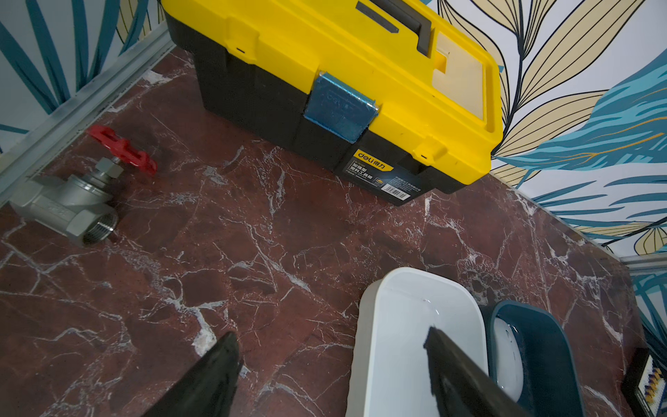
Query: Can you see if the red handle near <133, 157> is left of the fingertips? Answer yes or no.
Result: yes
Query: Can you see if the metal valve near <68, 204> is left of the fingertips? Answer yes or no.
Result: yes
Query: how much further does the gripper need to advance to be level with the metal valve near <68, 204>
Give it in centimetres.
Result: 12.7 centimetres.
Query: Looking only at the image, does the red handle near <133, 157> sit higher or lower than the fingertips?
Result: Higher.
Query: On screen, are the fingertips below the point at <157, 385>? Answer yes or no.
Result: No.
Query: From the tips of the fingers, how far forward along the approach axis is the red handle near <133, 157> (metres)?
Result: 0.164 metres forward.
